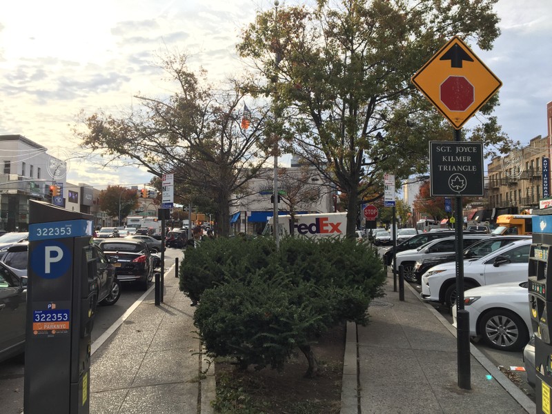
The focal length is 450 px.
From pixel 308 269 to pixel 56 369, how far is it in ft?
13.4

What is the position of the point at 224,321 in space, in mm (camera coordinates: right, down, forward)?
(-524, 1164, 4617)

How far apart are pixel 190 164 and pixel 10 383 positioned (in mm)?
14320

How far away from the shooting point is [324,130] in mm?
13930

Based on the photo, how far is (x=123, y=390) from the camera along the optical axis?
5285mm

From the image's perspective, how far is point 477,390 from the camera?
523 cm

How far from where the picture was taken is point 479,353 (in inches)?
261

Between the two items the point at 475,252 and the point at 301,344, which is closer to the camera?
the point at 301,344

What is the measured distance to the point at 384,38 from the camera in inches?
521

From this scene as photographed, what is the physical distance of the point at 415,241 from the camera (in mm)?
19344

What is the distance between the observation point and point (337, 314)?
5664 mm

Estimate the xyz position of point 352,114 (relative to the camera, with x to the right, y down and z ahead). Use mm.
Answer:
(2411, -2913, 14328)

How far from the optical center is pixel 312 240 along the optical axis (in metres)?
7.96

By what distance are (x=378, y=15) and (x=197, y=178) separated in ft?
33.9

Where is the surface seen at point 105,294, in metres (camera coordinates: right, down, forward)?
(-3.96, 2.03, 10.54)

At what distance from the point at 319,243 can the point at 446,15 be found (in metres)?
9.90

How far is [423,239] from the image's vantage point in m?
19.2

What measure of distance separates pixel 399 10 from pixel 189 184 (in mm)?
12056

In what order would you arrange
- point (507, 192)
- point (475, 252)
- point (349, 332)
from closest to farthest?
1. point (349, 332)
2. point (475, 252)
3. point (507, 192)

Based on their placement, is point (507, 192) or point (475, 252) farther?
point (507, 192)

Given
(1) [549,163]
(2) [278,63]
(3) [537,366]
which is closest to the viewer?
(3) [537,366]

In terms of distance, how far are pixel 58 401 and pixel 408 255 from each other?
14.3m

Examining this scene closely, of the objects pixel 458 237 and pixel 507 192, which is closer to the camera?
pixel 458 237
